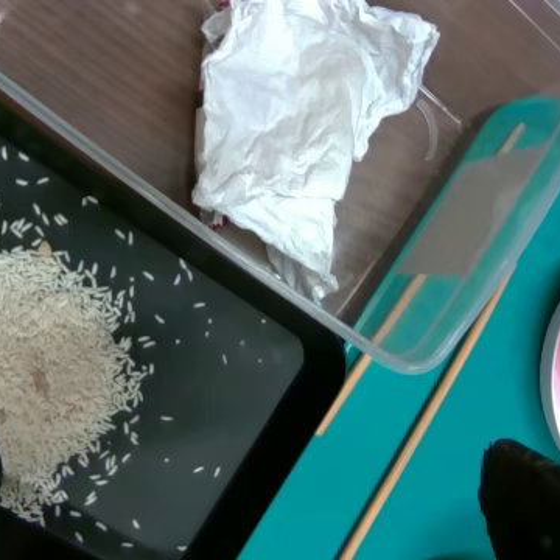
[request] Judging by the image, which way, down or up, should the black tray near (x=257, y=405) go to reach the tissue near (x=311, y=70)?
a) up b) down
[reply] a
[request] is the tissue near (x=311, y=70) sitting to the left of the fingers?
a) No b) Yes
[reply] a
